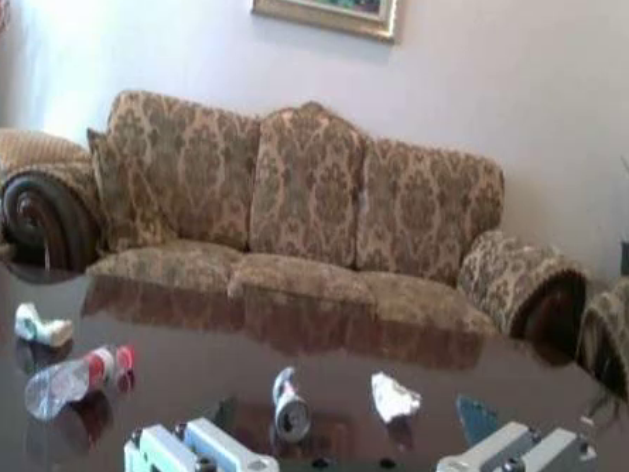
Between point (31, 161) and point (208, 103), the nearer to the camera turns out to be point (31, 161).
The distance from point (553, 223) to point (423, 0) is 1.24 metres.
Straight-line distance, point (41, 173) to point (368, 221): 1.44 metres.
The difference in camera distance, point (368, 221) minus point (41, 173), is 0.63 metres.
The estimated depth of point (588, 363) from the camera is 1.76 metres.
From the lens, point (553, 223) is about 2.72 metres away.
